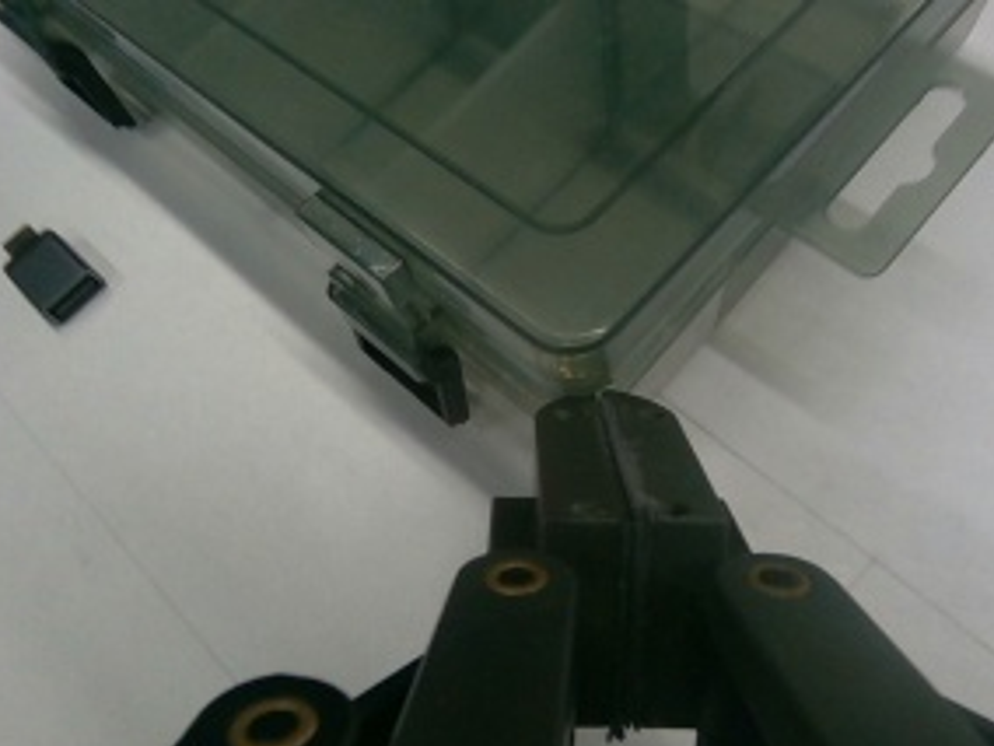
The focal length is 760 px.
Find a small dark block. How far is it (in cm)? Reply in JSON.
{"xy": [50, 271], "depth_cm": 16.9}
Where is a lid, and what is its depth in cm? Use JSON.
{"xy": [551, 131], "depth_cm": 14.7}
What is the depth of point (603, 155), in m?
0.163
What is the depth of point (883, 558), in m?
0.131
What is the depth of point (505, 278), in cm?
10.7
